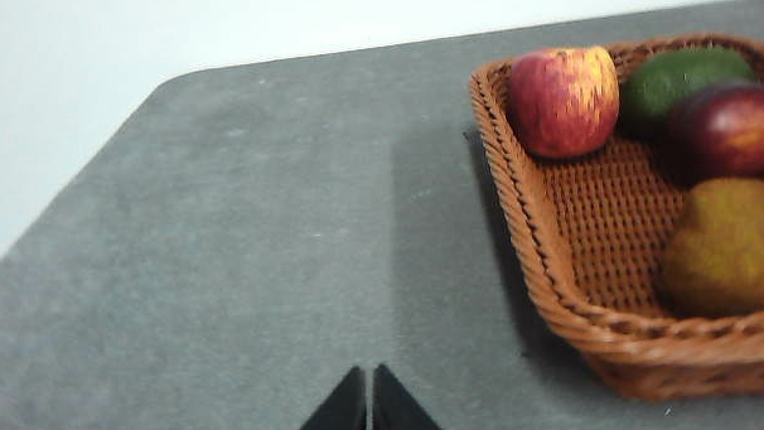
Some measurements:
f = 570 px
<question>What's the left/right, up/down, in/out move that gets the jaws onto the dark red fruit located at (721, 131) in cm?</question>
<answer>18.7 right / 2.0 up / 20.6 forward</answer>
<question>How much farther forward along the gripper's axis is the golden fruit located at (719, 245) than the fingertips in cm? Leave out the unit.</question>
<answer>11.7</answer>
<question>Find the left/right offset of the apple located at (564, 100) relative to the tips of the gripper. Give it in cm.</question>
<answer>11.8 right</answer>
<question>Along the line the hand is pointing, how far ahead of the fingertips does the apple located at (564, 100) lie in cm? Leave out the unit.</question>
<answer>25.6</answer>
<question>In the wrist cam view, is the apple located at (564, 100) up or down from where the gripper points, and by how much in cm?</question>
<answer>3.1 up</answer>
